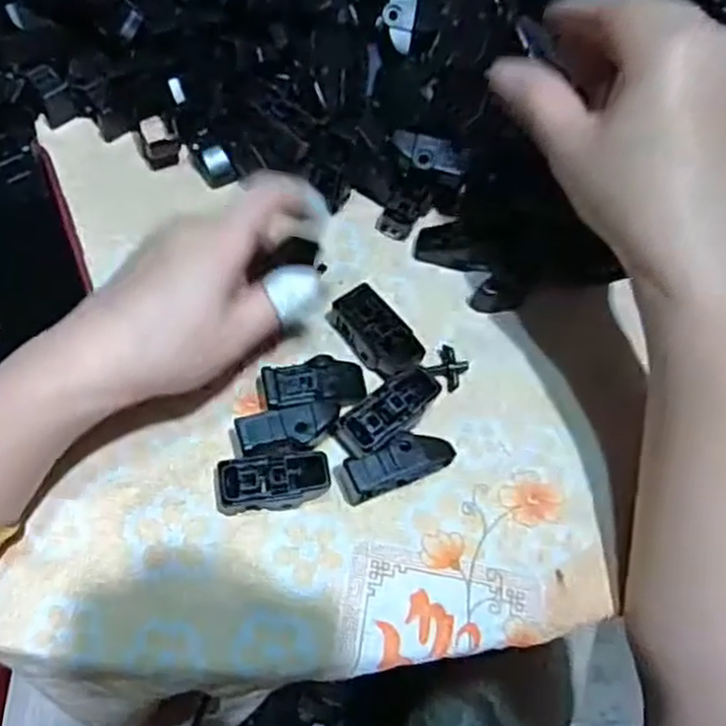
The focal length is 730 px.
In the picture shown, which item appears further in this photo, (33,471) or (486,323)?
(486,323)

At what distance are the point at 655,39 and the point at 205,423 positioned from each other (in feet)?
0.764

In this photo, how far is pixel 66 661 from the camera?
287 millimetres

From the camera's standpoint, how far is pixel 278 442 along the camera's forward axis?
325 millimetres

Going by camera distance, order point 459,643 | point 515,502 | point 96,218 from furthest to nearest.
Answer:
point 96,218, point 515,502, point 459,643

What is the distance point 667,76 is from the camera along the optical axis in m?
0.291

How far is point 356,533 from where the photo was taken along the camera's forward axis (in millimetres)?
330

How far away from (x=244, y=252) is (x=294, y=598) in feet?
0.493

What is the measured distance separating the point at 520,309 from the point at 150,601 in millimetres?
232

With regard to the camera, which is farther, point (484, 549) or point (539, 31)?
point (539, 31)

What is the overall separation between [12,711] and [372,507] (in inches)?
15.05

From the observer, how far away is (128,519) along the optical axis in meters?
0.317

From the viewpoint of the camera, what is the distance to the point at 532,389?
1.238ft

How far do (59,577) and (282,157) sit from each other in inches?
9.56

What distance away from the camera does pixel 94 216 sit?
0.388m

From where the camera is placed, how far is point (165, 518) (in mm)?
320

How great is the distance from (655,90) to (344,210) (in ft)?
0.542

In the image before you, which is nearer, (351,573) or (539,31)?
(351,573)

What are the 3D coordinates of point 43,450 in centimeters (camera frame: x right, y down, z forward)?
(-13.0, 3.6, 27.5)

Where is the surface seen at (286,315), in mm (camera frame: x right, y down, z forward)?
(-36, -19, 316)

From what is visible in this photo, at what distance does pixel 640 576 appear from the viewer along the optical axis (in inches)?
12.62

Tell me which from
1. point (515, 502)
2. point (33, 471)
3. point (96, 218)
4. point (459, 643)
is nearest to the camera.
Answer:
point (33, 471)

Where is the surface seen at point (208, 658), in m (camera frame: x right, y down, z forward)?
(-0.067, 0.127, 0.295)
